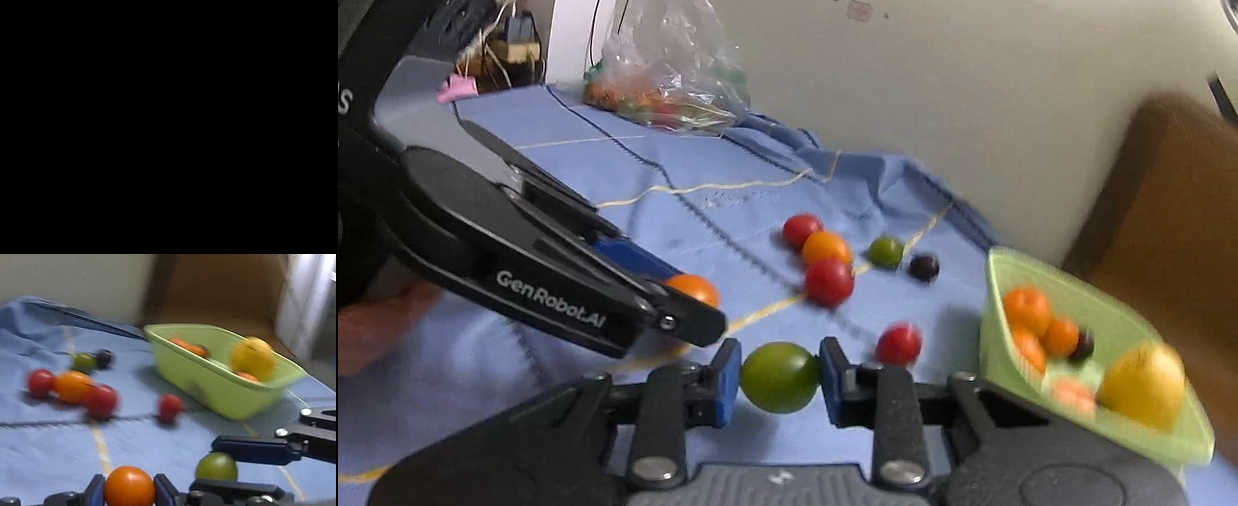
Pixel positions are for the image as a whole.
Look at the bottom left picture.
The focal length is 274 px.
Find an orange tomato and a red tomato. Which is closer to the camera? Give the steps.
Orange tomato: at (129, 490), depth ≈ 13.4 cm
Red tomato: at (170, 406), depth ≈ 23.8 cm
Comparison: 13.4 < 23.8
Closer: orange tomato
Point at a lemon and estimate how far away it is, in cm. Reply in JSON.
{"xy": [252, 358], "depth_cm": 31.2}
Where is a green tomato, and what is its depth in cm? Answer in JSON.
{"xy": [217, 466], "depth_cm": 14.7}
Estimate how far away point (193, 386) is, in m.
0.283
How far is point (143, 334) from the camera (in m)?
0.469
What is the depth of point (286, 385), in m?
0.258
